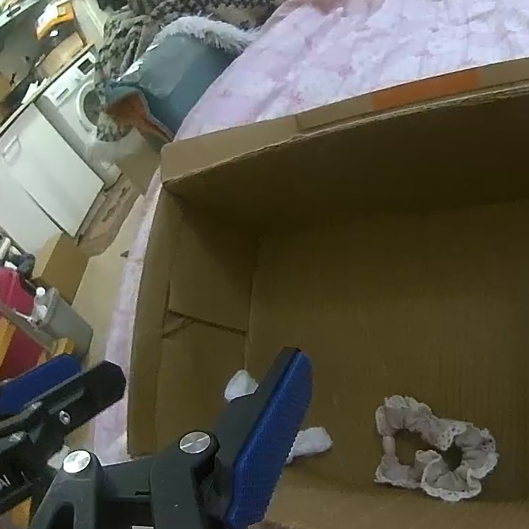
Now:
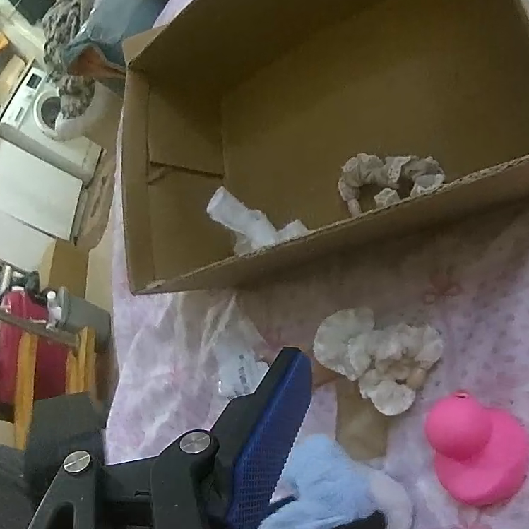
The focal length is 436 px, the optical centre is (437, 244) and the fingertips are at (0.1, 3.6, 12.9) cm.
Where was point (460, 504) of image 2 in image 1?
out of view
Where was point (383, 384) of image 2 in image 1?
out of view
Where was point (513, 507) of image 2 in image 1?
out of view
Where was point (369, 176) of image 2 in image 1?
[415, 427]
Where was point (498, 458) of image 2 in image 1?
out of view
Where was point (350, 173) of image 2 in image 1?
[393, 411]
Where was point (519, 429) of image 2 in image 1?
out of view
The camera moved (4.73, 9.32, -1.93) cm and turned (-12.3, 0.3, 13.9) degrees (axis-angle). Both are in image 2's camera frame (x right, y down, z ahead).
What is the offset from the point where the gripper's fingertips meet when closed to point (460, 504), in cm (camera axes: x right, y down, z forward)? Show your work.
In image 1: out of view, so can't triangulate
Depth by eye ≈ 17.0 cm
Right of the camera ≈ 1.1 cm
Down from the camera ≈ 11.6 cm
Offset = (right, down, depth) − fingertips = (1.1, 11.6, 17.0) − (0.1, 3.6, 12.9) = (1.0, 8.0, 4.1) cm
Between the fingers? no
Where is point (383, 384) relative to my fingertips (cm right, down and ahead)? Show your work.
In image 1: out of view, so can't triangulate
Depth by eye ≈ 20.8 cm
Right of the camera ≈ -2.7 cm
Down from the camera ≈ 7.0 cm
Offset = (right, down, depth) − fingertips = (-2.7, 7.0, 20.8) − (0.1, 3.6, 12.9) = (-2.8, 3.4, 7.9) cm
Between the fingers? no
